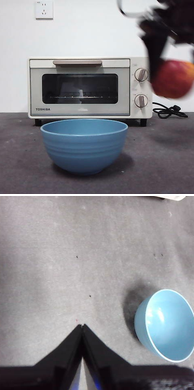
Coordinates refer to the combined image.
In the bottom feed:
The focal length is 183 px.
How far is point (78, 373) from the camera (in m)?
0.106
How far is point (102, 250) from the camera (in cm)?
35.1
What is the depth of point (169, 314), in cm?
36.8
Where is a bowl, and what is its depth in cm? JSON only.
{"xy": [167, 325], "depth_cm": 36.7}
